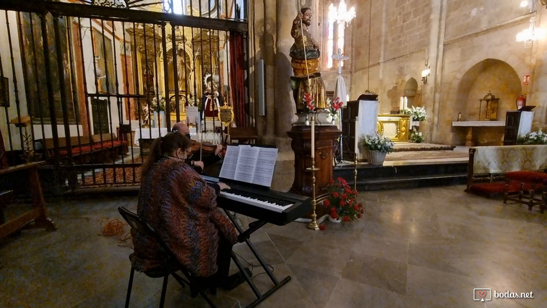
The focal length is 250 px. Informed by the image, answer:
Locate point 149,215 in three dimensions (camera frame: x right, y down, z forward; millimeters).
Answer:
(-720, 360, 1469)

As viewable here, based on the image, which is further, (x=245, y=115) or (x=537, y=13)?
(x=537, y=13)

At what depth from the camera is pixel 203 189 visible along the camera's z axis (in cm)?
149

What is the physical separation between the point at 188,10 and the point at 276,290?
12.1 meters

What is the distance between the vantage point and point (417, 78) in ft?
35.8

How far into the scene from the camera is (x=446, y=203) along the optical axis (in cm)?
409

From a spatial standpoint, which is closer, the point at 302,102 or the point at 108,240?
the point at 108,240

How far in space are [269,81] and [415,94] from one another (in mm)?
10004

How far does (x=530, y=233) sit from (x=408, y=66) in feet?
33.2

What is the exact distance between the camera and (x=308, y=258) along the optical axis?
245cm

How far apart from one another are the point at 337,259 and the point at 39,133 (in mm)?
7119

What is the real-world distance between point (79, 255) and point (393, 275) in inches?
118

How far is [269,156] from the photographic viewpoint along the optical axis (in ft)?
6.31

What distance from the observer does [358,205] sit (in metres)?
3.33

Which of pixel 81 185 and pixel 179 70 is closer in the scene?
pixel 81 185

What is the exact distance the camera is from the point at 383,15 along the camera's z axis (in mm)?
12328

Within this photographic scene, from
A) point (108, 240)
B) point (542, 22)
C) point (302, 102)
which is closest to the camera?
point (108, 240)

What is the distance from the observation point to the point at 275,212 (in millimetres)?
1586

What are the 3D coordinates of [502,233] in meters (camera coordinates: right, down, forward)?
(2.65, 0.92, 2.93)

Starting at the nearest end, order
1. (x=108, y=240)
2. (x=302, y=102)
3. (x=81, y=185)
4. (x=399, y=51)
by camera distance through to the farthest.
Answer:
(x=108, y=240)
(x=302, y=102)
(x=81, y=185)
(x=399, y=51)

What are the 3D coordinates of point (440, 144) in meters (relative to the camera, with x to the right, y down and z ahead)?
(6.59, -0.39, 9.95)

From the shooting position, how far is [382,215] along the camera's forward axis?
3557 millimetres

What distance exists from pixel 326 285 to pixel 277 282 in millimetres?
393
